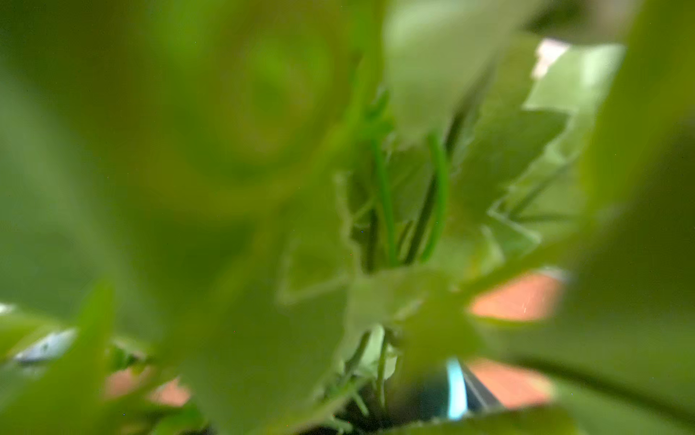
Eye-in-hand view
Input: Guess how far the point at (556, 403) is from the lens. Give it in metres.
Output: roughly 0.044 m
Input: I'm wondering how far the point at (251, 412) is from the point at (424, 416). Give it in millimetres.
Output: roughly 48 mm
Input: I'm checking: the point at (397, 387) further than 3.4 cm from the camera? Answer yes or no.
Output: yes
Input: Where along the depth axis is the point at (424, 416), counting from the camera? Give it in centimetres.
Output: roughly 6.4 cm
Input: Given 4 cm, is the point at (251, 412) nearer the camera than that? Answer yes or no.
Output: no
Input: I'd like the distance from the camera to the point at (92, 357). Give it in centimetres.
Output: roughly 4.4 cm
